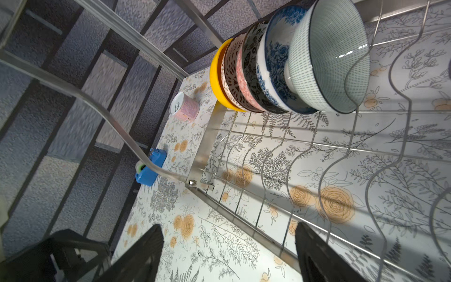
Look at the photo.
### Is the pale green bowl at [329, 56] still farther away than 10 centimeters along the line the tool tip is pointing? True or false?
True.

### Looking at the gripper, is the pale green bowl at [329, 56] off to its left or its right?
Right.

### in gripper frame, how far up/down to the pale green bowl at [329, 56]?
Up 8.9 centimeters.

